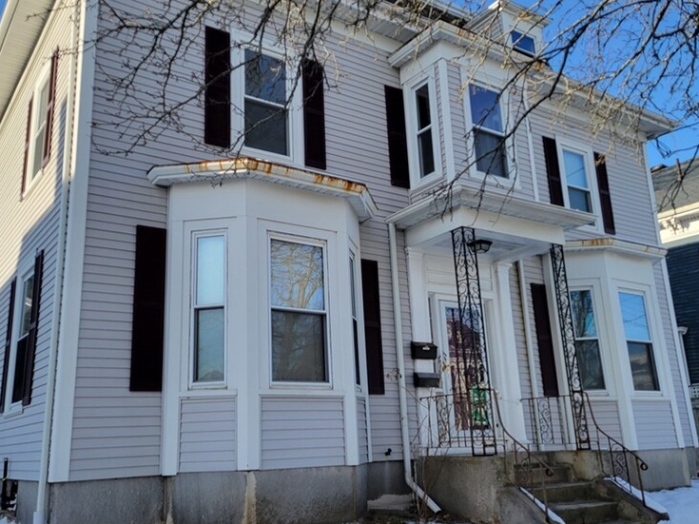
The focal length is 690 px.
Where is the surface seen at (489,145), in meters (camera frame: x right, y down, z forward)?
(2.01, -1.67, 9.86)

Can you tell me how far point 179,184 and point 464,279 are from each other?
3869 mm

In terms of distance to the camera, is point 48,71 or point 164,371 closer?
point 164,371

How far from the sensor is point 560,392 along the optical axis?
33.5 ft

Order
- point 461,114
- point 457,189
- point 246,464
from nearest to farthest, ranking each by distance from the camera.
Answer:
1. point 246,464
2. point 457,189
3. point 461,114

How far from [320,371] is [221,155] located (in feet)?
9.28

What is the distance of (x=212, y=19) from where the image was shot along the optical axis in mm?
8497

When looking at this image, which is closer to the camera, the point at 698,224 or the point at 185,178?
the point at 185,178

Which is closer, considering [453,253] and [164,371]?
[164,371]

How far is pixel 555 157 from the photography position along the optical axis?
11.6 m

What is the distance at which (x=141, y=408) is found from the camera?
700 centimetres

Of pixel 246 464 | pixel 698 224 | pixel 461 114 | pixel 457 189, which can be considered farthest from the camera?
pixel 698 224

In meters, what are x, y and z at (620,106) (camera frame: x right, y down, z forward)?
(2.00, -1.15, 5.02)

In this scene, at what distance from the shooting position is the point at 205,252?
7543 mm

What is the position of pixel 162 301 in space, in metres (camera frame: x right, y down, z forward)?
(-1.99, 0.42, 7.40)

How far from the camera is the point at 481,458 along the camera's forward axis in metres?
7.43

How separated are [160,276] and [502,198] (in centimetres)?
446

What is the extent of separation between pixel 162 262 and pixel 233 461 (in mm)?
2252

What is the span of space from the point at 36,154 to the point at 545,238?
7.02 m

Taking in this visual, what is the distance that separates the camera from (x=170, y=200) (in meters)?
7.69

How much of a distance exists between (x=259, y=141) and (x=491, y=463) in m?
4.70

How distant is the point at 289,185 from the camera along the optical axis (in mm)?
7727

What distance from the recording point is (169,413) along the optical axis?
23.1 ft
